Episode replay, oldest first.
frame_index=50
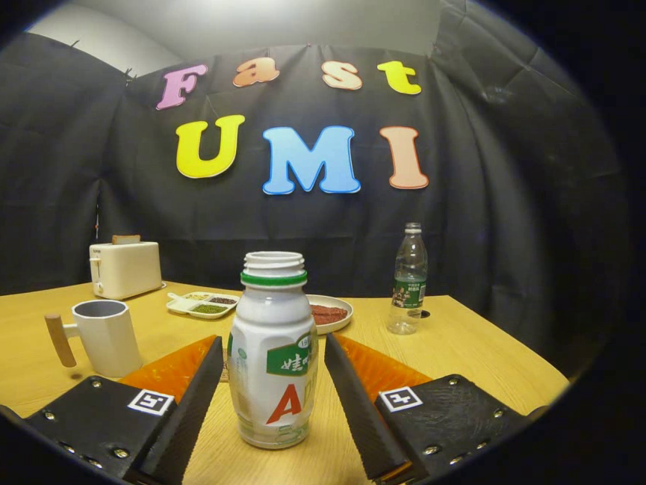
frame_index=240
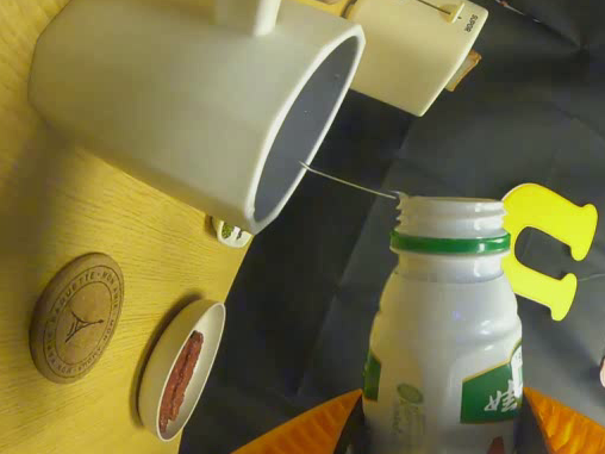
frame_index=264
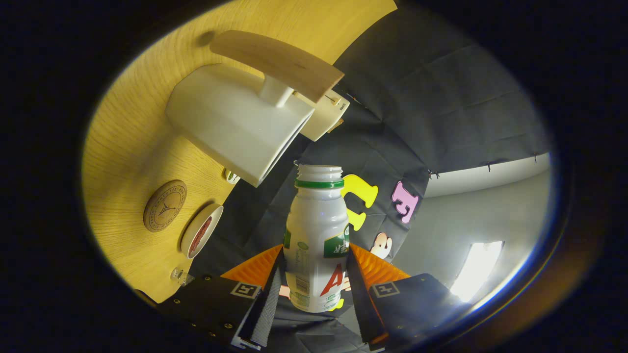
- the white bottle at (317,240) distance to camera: 10 centimeters.
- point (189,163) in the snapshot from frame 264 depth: 20 centimeters.
